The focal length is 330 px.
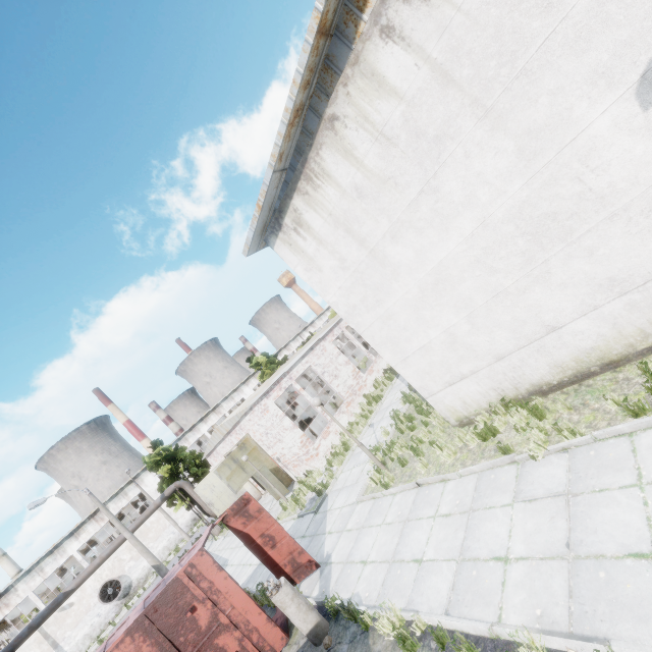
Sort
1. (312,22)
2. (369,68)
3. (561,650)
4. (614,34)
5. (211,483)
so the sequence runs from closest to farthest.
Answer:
(561,650) < (614,34) < (312,22) < (369,68) < (211,483)

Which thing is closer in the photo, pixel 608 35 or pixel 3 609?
pixel 608 35

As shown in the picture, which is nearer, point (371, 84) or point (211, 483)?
point (371, 84)

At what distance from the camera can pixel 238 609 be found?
792cm

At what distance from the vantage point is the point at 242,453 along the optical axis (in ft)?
63.0

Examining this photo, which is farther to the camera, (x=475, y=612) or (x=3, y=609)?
(x=3, y=609)

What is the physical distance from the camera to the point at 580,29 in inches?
182

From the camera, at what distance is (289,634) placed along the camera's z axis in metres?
8.23

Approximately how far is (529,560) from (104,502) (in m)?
47.0

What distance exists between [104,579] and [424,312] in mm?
46254

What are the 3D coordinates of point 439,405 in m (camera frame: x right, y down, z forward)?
(3.26, 2.29, 9.35)

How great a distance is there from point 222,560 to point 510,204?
2220cm

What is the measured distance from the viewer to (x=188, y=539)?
3628 cm

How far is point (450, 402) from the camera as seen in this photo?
909 centimetres

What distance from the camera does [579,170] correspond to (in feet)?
17.6

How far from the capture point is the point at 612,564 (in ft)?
13.3

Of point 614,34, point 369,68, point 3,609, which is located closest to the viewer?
point 614,34

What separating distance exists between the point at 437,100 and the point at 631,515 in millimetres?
7073

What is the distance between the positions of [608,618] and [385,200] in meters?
7.33

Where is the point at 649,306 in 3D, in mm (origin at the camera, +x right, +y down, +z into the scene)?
(5709, -351, 5754)

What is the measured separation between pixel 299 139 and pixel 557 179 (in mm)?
5358

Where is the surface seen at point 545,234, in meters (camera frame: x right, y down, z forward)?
(4.06, -1.69, 6.04)

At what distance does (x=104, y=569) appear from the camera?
115 feet
